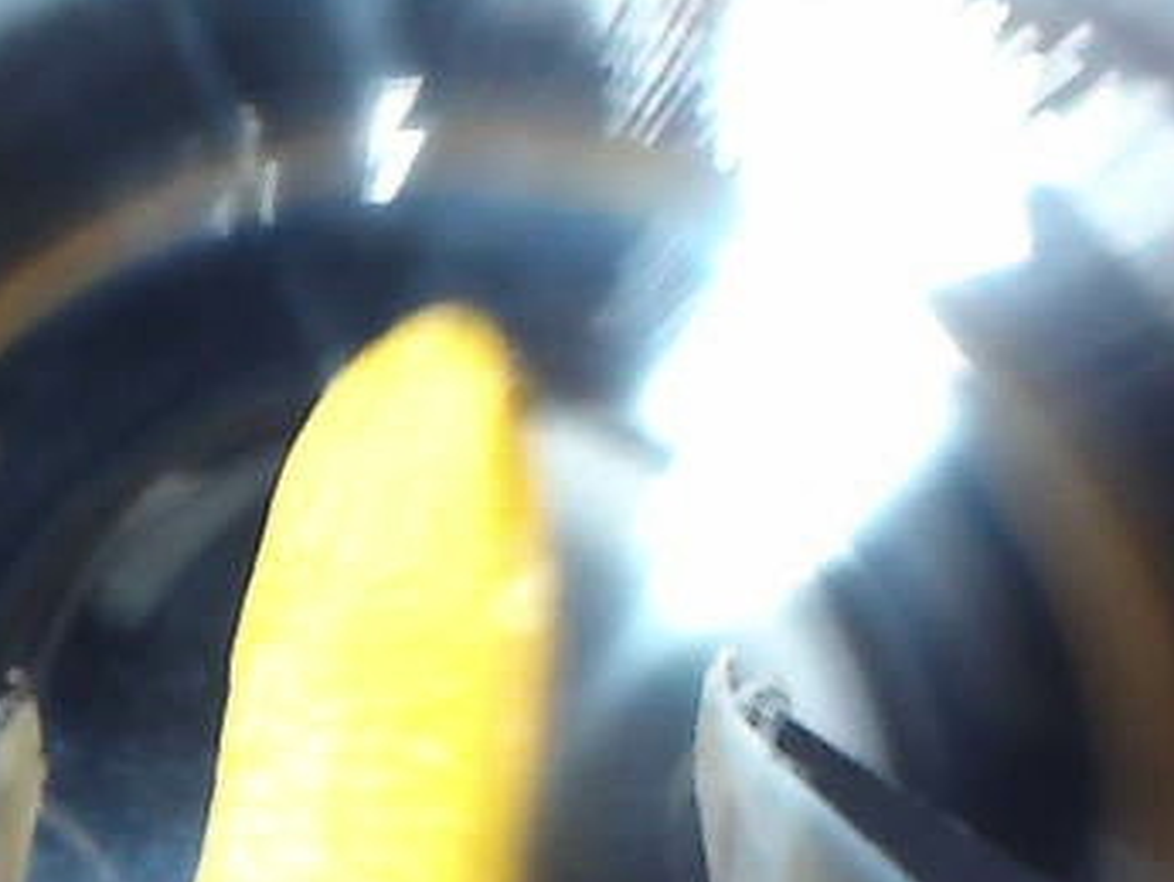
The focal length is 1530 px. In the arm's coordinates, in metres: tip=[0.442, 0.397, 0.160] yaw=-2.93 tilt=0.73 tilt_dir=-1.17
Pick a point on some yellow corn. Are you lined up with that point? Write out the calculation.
Yellow corn: at (382, 733)
Where the gripper would land, going straight down: (465, 838)
Error right in the image ≈ -0.009 m
Error up in the image ≈ 0.011 m
Image right, in the arm's axes = (cos(yaw), sin(yaw)) = (cos(-2.93), sin(-2.93)) = (-0.978, -0.210)
Image up, in the arm's axes = (-sin(yaw), cos(yaw)) = (0.210, -0.978)
Move = error right × image right + error up × image up = -0.009 × (-0.978, -0.210) + 0.011 × (0.210, -0.978) = (0.011, -0.009) m
New position = tip + move = (0.442, 0.397) + (0.011, -0.009) = (0.453, 0.388) m
Distance to move = √(0.011² + (-0.009)²) = 0.014 m
Lined up (within 0.02 m)? 0.014 < 0.02, so yes
